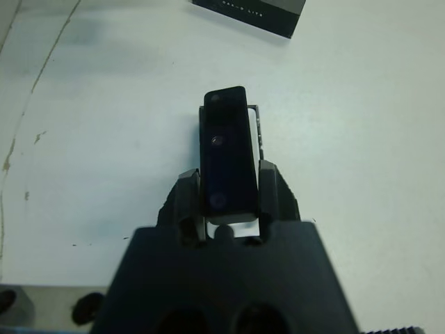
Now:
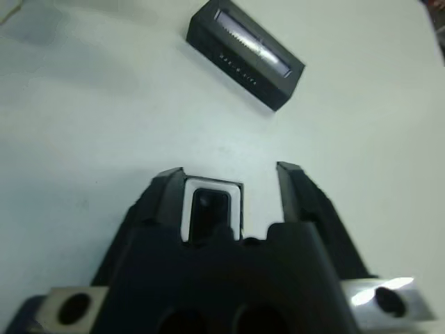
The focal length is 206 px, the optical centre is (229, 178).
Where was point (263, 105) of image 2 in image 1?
[274, 35]
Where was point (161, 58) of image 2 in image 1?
[174, 23]
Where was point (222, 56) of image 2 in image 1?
[224, 2]
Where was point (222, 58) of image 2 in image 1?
[225, 3]
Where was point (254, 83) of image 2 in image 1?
[260, 15]
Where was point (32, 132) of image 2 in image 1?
[95, 101]
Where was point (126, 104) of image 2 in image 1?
[153, 67]
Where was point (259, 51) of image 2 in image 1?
out of view
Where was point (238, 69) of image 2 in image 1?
[241, 8]
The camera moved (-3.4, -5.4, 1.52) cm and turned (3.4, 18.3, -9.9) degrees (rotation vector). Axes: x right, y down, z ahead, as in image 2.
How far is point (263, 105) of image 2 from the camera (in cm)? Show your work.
In image 1: (274, 35)
Lens distortion: small
With the camera's turn undone = (274, 35) rotated by (-3.4, -18.3, 9.9) degrees = (229, 60)
Disparity in y = 60 − 105 = -45 px
Pixels from centre = 60 − 178 = -118 px
Depth = (focal length × move down − pixels from centre × move ahead) ÷ disparity = (206 × (-5.4) − (-118) × 1.52) ÷ (-45) = (-1112.4 − (-179.36)) ÷ (-45) = -933.04 ÷ (-45) = 20.7 cm
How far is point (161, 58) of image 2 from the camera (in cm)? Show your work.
In image 1: (174, 23)
Lens distortion: small
With the camera's turn undone = (174, 23) rotated by (-3.4, -18.3, 9.9) degrees = (130, 10)
Disparity in y = 10 − 58 = -48 px
Pixels from centre = 10 − 178 = -168 px
Depth = (focal length × move down − pixels from centre × move ahead) ÷ disparity = (206 × (-5.4) − (-168) × 1.52) ÷ (-48) = (-1112.4 − (-255.36)) ÷ (-48) = -857.04 ÷ (-48) = 17.9 cm
